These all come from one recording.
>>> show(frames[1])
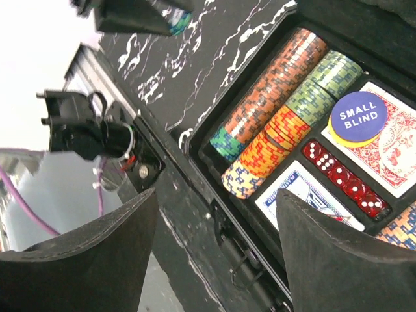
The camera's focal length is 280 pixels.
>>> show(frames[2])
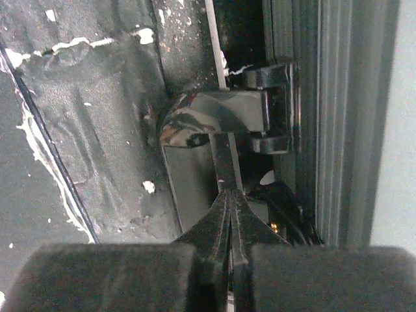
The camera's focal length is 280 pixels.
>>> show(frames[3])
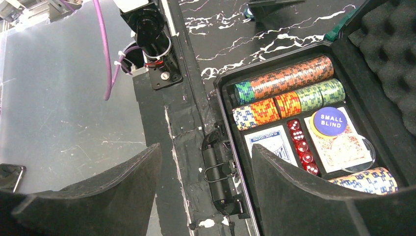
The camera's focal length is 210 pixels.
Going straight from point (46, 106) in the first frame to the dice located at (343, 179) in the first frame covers 37.1 cm.
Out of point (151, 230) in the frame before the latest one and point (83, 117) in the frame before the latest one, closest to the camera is point (83, 117) in the frame before the latest one.
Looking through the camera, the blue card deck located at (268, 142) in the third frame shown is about 34.8 cm away.
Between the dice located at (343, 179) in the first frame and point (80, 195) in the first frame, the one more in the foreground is the dice located at (343, 179) in the first frame.
